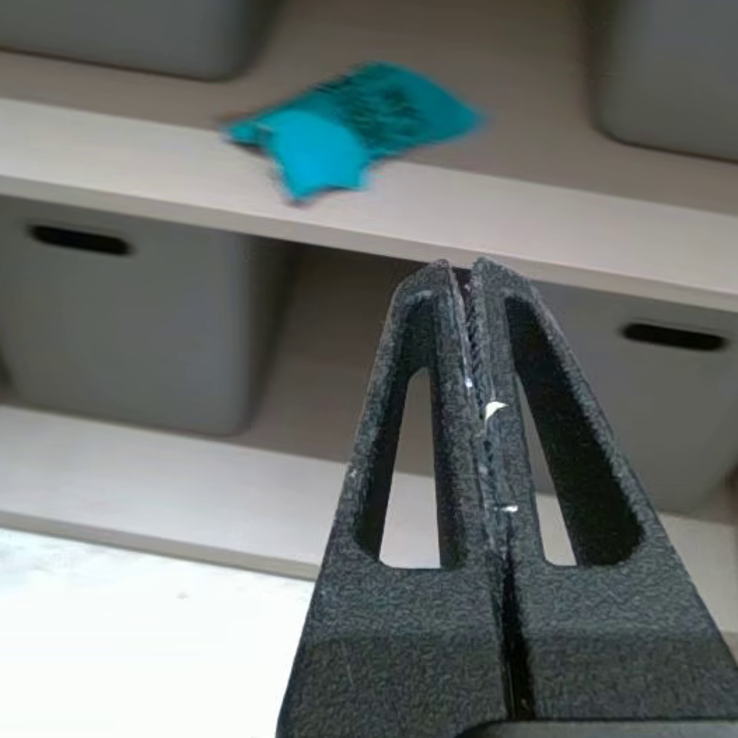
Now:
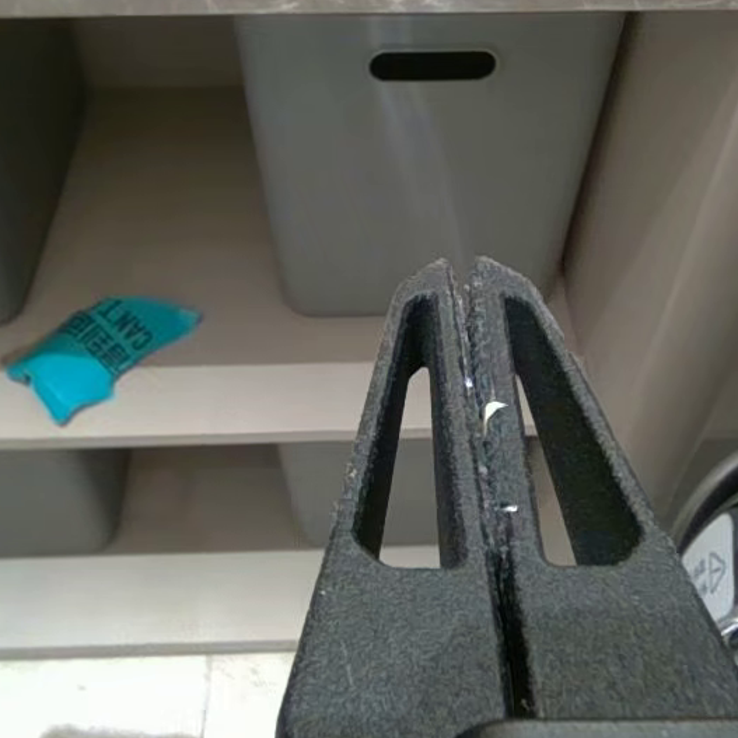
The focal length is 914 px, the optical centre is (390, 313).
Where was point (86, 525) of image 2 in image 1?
[224, 400]
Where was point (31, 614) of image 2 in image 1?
[138, 494]
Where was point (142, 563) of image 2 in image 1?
[277, 463]
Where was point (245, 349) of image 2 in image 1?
[537, 167]
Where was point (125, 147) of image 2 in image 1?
out of view
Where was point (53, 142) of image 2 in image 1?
out of view
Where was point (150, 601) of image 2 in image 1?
[282, 509]
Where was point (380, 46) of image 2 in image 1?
out of view
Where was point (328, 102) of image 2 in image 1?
out of view
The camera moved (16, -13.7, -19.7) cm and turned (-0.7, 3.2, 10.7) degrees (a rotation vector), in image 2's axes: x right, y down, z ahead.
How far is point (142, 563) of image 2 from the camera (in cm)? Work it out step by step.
Same point in image 1: (277, 463)
Lens distortion: small
With the camera's turn undone = (277, 463) rotated by (0.7, -3.2, -10.7) degrees = (254, 476)
Parallax in x = 254 - 142 = 112 px
Pixels from centre = 254 - 390 = -136 px
Depth = (focal length × move right - pixels from centre × move ahead) / parallax = (914 × 16 - (-136) × (-19.7)) / 112 = (14624 - 2679.2) / 112 = 11944.8 / 112 = 106.6 cm
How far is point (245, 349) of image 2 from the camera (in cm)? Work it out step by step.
Same point in image 1: (537, 167)
Lens distortion: small
With the camera's turn undone = (537, 167) rotated by (0.7, -3.2, -10.7) degrees = (455, 137)
Parallax in y = 137 - 349 = -212 px
Pixels from centre = 137 - 313 = -176 px
Depth = (focal length × move down - pixels from centre × move ahead) / parallax = (914 × (-13.7) - (-176) × (-19.7)) / (-212) = (-12521.8 - 3467.2) / (-212) = -15989 / (-212) = 75.4 cm
